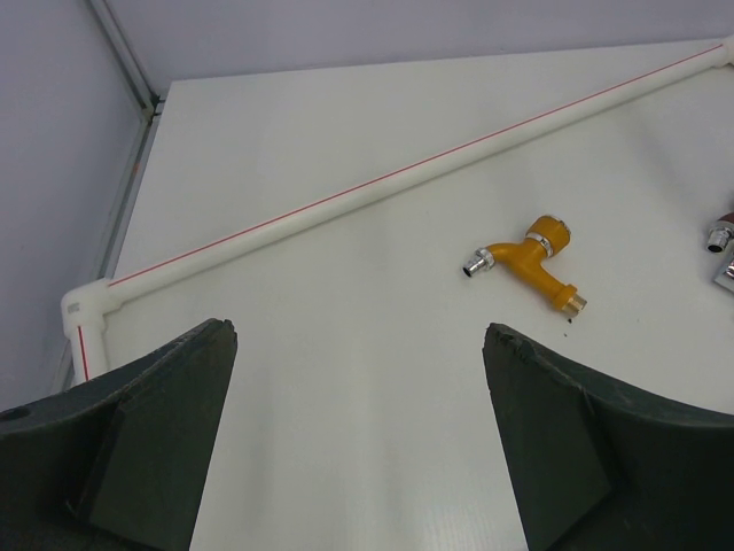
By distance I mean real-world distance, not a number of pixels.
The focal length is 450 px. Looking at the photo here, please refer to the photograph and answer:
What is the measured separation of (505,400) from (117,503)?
9.7 centimetres

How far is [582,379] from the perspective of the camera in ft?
0.310

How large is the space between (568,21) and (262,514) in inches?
28.05

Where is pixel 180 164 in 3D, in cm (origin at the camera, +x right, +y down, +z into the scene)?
(-23.6, -14.3, 56.4)

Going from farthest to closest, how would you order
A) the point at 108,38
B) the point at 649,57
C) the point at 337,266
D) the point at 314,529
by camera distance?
the point at 649,57, the point at 108,38, the point at 337,266, the point at 314,529

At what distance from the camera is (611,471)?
0.075 meters

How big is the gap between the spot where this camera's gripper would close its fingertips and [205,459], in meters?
0.058

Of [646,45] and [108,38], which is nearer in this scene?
[108,38]

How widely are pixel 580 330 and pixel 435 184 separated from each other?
0.736 ft

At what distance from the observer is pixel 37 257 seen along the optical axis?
449 mm

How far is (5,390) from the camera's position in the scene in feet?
1.306

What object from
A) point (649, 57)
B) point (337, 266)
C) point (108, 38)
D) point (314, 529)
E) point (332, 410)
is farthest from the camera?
point (649, 57)

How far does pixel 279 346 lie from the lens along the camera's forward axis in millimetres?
420

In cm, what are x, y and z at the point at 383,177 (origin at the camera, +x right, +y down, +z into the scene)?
(1.8, -11.5, 51.4)

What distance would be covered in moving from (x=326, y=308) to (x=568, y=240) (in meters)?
0.247

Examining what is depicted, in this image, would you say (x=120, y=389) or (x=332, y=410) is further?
(x=332, y=410)

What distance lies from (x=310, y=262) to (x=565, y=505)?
39.7 centimetres

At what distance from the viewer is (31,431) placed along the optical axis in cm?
6.1

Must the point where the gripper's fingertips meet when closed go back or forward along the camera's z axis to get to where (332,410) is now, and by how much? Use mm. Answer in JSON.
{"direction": "forward", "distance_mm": 236}

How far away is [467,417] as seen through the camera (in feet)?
1.234

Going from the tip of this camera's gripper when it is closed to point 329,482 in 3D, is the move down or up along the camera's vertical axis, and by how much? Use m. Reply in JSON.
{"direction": "down", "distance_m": 0.144}

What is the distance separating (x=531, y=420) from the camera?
0.357 feet

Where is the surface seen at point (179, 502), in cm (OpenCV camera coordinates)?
(-4.5, 5.3, 10.5)

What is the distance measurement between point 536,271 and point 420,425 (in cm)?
18.2

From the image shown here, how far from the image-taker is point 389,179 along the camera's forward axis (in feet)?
1.675

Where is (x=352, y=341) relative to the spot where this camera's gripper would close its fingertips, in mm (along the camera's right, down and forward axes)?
(-11, 41, 270)

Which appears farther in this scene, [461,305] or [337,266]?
[337,266]
